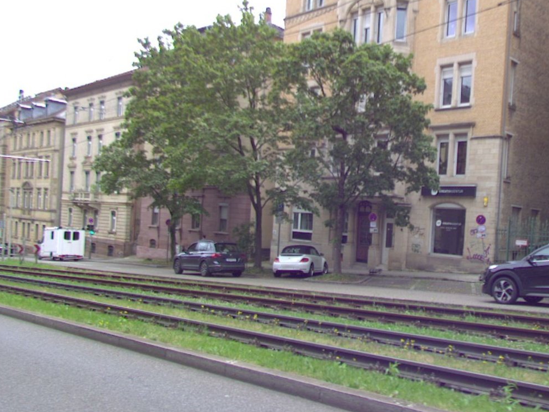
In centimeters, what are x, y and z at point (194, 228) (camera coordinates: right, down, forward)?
(-583, 166, 4276)

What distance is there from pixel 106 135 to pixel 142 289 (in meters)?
41.0

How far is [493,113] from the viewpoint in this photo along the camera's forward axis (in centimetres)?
2414

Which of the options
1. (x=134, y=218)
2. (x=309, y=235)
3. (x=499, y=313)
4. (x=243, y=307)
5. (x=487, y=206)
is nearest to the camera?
(x=499, y=313)

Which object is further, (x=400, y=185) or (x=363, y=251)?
(x=363, y=251)

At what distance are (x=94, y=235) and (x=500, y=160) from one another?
42.4m

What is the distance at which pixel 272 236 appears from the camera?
129 feet

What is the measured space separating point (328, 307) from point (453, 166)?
55.3 feet

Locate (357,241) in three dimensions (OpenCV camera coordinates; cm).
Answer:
(458, 190, 3016)

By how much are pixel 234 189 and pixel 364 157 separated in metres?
12.7

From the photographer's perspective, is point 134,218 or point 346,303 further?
point 134,218

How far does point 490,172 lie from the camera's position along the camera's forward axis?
24.0 m

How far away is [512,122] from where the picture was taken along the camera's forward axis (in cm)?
2440

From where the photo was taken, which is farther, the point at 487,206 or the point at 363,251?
the point at 363,251

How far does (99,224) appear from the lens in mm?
55864

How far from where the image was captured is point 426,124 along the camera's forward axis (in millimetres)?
21406

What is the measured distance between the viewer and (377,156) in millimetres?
22772

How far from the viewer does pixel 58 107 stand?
6668 centimetres

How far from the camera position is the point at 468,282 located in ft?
69.1

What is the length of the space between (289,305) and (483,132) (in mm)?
16345

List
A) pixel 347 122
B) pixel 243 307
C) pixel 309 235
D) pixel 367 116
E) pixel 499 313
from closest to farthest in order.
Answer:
1. pixel 499 313
2. pixel 243 307
3. pixel 347 122
4. pixel 367 116
5. pixel 309 235

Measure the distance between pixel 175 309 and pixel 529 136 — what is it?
20.6 m

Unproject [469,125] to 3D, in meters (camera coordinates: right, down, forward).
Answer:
(9.13, -3.69, 24.98)
